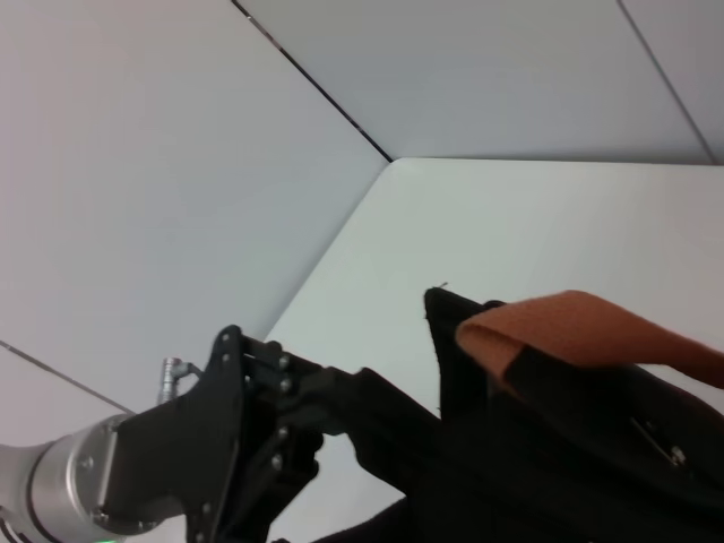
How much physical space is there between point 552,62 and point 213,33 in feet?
1.211

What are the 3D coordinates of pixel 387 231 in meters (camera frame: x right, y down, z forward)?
(0.019, -0.046, 0.750)

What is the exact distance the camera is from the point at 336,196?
0.821 m

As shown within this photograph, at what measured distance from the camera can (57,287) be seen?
670 mm

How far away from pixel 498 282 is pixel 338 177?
0.309m

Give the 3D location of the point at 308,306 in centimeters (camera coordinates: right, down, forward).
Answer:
(-6.9, 3.7, 76.9)

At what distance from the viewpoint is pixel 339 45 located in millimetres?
668

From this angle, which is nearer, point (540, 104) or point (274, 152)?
point (540, 104)

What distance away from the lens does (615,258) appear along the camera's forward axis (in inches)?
19.79

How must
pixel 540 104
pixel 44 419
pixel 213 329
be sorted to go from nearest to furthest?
pixel 540 104
pixel 44 419
pixel 213 329

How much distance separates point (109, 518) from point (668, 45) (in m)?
0.409

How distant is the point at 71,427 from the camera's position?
698 mm

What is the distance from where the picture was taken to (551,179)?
23.97 inches

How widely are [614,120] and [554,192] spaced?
0.086 meters

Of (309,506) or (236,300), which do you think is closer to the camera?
(309,506)

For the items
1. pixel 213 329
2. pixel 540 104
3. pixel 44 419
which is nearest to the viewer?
pixel 540 104

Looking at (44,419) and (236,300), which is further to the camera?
(236,300)

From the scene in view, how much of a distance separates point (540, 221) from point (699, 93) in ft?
0.550

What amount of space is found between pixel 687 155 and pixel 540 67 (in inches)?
5.03

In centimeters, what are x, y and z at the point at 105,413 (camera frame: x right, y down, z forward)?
(-27.4, 14.6, 71.6)

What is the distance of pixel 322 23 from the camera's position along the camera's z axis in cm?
64.9

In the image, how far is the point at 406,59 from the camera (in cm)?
61.7

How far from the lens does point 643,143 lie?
53.3 centimetres
